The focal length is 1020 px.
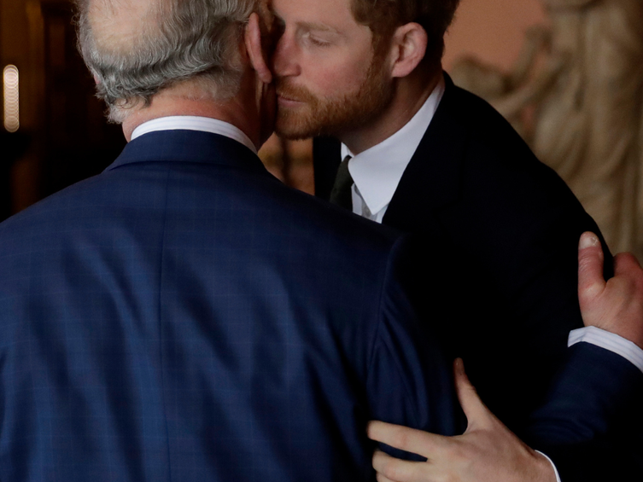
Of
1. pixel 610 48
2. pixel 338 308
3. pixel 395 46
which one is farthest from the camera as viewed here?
pixel 610 48

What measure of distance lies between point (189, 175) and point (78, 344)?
9.6 inches

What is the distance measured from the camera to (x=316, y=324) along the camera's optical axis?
121 centimetres

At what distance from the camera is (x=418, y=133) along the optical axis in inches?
70.1

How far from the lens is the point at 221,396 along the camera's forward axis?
1.23m

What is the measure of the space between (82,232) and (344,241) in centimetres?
32

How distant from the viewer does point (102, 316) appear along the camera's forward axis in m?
1.25

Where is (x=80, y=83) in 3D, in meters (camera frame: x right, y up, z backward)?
(-1.47, 0.97, -6.31)

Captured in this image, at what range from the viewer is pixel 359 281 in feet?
4.00

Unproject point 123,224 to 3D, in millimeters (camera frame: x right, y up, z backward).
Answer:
(-238, 20, -1245)

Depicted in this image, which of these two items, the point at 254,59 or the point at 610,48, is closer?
the point at 254,59

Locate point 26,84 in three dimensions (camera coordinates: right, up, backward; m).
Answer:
(-1.76, 0.94, -6.20)

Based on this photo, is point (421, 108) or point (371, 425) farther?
point (421, 108)

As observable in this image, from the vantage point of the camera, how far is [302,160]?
4.72m

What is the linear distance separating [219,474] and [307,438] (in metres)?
0.11

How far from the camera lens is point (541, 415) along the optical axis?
1.48 meters

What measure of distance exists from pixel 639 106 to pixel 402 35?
9.10ft

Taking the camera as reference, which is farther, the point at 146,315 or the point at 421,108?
the point at 421,108

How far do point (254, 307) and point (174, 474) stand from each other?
0.22m

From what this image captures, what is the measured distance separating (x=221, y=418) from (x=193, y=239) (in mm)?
216

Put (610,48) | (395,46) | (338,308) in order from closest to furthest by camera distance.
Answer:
(338,308), (395,46), (610,48)

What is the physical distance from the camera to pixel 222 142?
129 cm

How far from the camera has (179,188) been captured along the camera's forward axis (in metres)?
1.25
